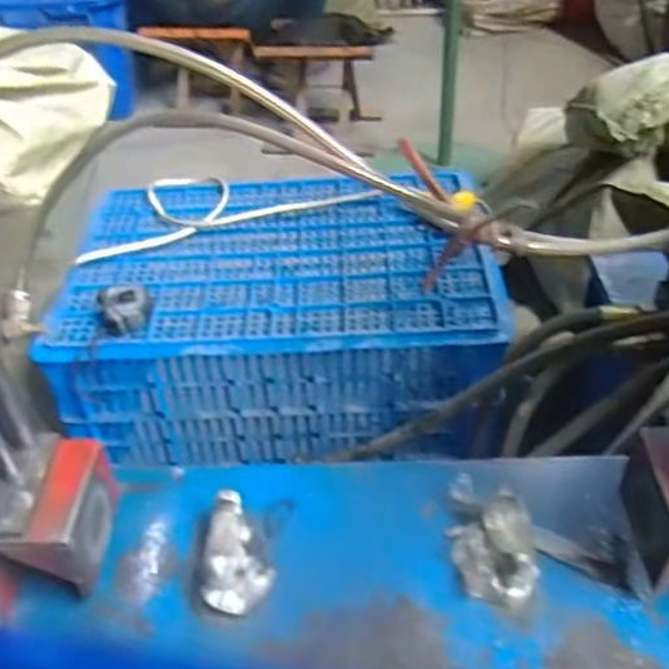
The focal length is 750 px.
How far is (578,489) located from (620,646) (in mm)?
130

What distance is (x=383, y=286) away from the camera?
40.94 inches

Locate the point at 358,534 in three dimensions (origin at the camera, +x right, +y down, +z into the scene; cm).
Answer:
(2.0, 16.2, 60.5)

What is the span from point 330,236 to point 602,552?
665mm

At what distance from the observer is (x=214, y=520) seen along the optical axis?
0.581 meters

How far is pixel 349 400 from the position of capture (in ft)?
3.372

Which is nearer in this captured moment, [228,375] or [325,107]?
[228,375]

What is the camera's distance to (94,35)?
0.431 m

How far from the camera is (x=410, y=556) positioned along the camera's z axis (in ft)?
1.910

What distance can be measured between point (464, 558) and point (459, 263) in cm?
58.3

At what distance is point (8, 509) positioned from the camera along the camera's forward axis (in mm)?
509

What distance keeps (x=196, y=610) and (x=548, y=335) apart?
19.45 inches

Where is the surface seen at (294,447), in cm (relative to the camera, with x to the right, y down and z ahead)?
(-5.7, 16.3, 107.2)

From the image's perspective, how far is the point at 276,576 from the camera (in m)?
0.582

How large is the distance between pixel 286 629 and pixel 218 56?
6.343 ft

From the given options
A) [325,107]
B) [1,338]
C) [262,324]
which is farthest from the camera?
[325,107]

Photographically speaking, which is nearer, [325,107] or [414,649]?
[414,649]

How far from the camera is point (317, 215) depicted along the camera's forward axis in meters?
1.172

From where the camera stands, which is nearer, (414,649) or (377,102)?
(414,649)

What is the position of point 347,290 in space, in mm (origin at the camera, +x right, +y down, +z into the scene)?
(18, -61, 1040)

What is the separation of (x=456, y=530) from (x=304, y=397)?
1.481 ft

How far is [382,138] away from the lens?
2137 millimetres

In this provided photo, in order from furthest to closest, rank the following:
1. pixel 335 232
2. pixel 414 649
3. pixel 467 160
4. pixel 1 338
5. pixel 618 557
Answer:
1. pixel 467 160
2. pixel 335 232
3. pixel 618 557
4. pixel 414 649
5. pixel 1 338
